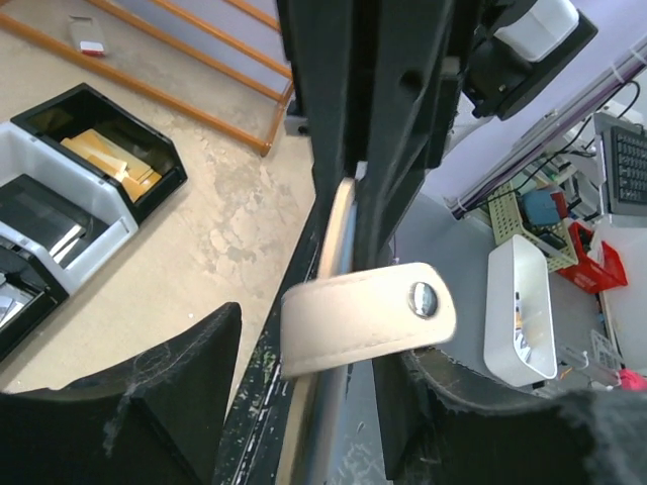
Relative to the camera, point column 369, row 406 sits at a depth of 57.8 cm.
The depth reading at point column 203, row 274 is 56.6 cm.
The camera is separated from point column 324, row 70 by 12.8 cm.
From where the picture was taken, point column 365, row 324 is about 9.8 cm away.
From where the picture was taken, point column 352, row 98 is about 13.4 cm away.
